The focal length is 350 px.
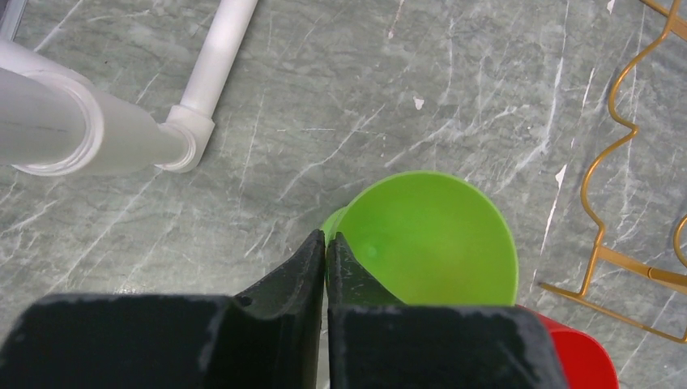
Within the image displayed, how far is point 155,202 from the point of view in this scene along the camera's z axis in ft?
0.945

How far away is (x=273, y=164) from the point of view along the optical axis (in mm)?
307

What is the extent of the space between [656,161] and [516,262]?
0.390 metres

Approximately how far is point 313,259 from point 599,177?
0.402 m

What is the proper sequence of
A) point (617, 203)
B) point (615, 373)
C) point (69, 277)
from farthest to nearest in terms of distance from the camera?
point (617, 203) > point (69, 277) > point (615, 373)

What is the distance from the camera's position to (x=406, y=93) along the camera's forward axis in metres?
0.331

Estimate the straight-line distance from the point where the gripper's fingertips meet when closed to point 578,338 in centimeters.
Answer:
14.7

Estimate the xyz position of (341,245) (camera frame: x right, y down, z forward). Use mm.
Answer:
(0, 17, 123)

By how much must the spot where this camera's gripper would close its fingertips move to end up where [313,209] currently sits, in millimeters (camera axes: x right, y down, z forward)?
(-20, -6, 167)

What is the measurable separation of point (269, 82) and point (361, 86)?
0.083m

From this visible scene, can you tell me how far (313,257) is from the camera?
0.111 meters

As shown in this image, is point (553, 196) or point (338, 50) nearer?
point (338, 50)

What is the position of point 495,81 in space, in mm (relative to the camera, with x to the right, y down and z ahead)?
(154, -116, 350)

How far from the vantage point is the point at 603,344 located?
391mm

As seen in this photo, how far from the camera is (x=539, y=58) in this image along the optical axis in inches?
14.19

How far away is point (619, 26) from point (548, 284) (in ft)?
0.962

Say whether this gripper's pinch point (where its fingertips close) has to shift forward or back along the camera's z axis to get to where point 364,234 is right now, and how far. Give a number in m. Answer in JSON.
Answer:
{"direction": "forward", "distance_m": 0.026}

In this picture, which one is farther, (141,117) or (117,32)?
(117,32)

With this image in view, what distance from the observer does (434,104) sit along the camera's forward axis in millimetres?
337

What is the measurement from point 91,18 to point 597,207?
20.29 inches

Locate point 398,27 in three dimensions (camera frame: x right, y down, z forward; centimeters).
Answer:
(5.2, -15.9, 32.7)

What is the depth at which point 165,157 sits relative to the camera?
20.8cm

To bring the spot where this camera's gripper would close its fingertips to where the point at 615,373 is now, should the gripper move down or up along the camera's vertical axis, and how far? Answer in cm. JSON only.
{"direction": "down", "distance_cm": 7.7}

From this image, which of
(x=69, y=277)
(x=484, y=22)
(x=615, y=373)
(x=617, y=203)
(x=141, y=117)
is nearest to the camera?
(x=141, y=117)

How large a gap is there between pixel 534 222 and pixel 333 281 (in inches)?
13.46

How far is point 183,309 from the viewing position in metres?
0.034

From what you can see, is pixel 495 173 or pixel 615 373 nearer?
pixel 615 373
